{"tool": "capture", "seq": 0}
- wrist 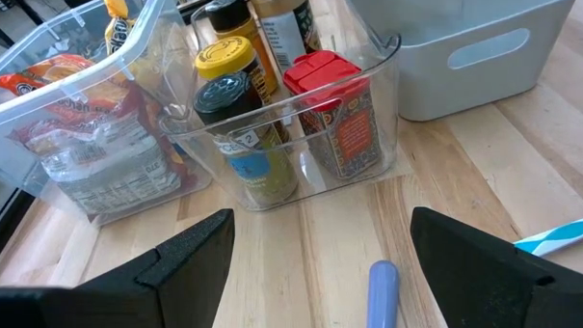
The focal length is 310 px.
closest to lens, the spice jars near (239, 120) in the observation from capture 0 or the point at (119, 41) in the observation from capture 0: spice jars near (239, 120) in the observation from capture 0
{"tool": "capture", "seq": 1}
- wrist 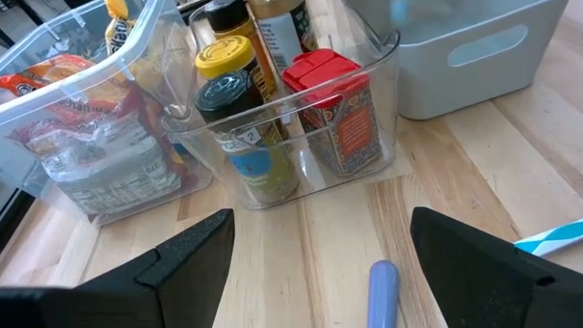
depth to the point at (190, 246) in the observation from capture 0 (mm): 77
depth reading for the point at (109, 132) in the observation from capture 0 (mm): 247
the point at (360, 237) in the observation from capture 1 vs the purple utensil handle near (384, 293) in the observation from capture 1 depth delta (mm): 37
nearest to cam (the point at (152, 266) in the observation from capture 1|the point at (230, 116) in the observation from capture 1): point at (152, 266) in the observation from capture 1
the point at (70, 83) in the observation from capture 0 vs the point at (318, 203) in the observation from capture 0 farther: point at (318, 203) in the observation from capture 0
